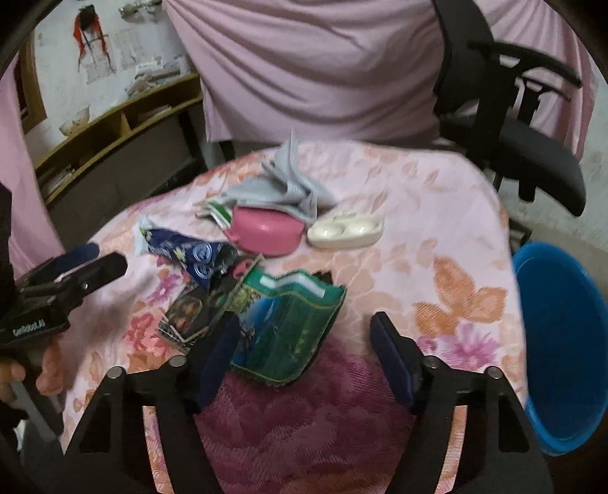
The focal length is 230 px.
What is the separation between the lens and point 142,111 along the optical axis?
0.713 m

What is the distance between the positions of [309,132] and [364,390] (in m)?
1.015

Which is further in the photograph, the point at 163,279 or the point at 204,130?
the point at 204,130

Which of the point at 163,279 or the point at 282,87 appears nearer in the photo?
the point at 163,279

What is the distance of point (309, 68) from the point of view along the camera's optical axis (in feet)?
2.330

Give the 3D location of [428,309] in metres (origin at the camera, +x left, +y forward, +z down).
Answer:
(-0.070, 0.114, 0.031)

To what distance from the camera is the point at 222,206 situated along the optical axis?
7.65 inches

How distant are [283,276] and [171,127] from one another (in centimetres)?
147.6

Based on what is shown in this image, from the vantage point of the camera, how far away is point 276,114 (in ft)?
2.947

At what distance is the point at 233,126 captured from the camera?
1016 millimetres

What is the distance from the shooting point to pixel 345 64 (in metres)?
0.652

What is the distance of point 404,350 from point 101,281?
0.565ft

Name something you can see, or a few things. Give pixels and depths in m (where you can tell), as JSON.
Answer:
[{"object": "dark card", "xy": [186, 315], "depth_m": 0.126}, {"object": "green packet", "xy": [289, 327], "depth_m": 0.113}, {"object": "cream tray", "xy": [346, 230], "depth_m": 0.171}, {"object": "blue bucket", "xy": [562, 342]}]

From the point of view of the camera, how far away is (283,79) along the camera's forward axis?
2.529ft

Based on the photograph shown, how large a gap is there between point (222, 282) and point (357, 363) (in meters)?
0.090

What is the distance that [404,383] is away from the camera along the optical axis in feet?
0.216

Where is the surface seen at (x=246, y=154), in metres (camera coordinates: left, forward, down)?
(0.315, 1.230, -0.569)

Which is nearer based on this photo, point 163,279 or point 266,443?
point 266,443
